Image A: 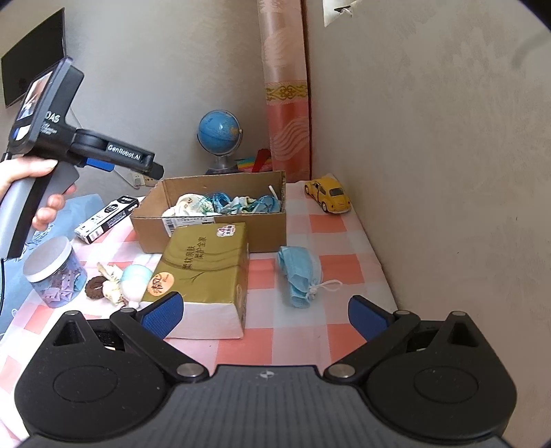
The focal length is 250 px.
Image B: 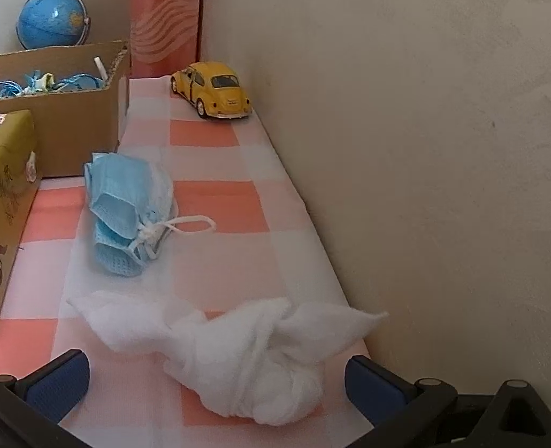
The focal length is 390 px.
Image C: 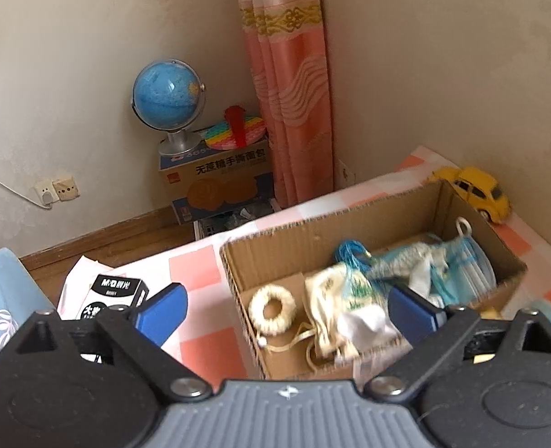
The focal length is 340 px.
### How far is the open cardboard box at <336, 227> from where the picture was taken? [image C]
About 30.7 cm

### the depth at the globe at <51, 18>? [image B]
About 81.8 cm

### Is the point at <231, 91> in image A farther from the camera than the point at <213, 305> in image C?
Yep

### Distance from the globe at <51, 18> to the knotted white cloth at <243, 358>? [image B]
About 106.9 cm

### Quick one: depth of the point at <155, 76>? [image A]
About 105.6 cm

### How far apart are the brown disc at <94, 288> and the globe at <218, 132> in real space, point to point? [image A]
About 92.2 cm

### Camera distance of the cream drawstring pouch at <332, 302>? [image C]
About 26.0 cm

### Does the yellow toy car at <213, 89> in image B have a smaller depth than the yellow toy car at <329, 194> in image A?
Yep

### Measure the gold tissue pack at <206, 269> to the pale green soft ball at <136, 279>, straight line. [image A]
About 10.1 cm

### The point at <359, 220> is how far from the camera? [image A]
About 40.9 cm

